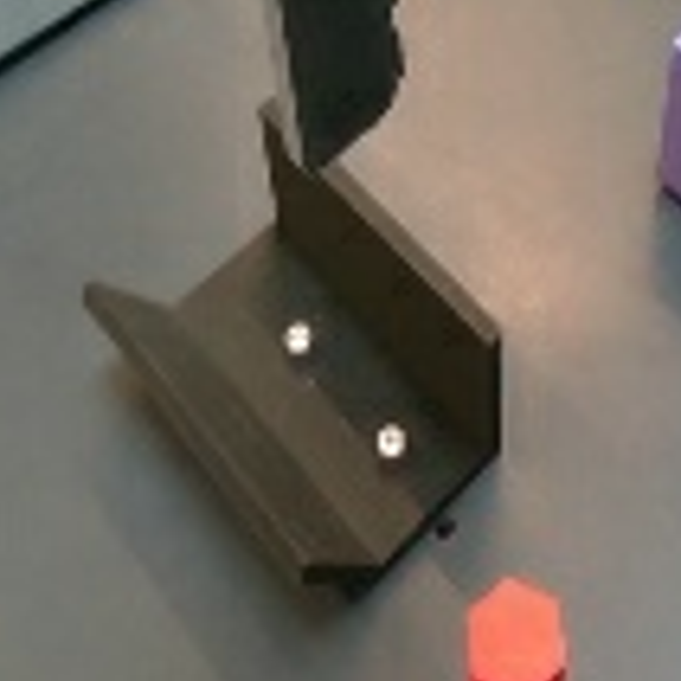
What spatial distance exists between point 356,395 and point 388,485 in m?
0.032

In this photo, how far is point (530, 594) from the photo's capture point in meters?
0.212

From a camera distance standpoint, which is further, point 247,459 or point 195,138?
point 195,138

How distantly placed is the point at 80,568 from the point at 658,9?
0.313 m

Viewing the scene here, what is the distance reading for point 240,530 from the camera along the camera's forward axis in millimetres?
349

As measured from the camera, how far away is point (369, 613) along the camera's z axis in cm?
32.7

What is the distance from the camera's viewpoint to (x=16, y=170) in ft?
1.480

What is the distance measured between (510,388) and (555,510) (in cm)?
4.3

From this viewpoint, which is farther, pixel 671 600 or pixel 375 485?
pixel 375 485

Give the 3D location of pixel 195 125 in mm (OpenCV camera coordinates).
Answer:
(-60, -68, 454)

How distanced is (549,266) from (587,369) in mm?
41

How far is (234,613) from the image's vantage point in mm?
333

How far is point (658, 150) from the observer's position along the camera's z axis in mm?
417

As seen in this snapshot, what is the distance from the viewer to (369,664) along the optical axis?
318 millimetres

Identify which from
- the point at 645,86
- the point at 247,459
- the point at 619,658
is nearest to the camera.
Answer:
the point at 619,658

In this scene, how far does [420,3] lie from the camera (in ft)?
1.576

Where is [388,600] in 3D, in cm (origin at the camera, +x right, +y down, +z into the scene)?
(1.6, 6.5, 32.9)

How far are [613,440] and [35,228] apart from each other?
0.242m

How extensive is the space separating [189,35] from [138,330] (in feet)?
0.545

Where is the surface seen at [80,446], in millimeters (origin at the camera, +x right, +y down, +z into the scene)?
(-92, 30, 375)

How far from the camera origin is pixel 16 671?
0.332 meters

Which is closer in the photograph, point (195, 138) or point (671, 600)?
point (671, 600)

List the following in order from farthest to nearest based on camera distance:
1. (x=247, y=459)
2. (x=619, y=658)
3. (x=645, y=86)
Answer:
(x=645, y=86), (x=247, y=459), (x=619, y=658)
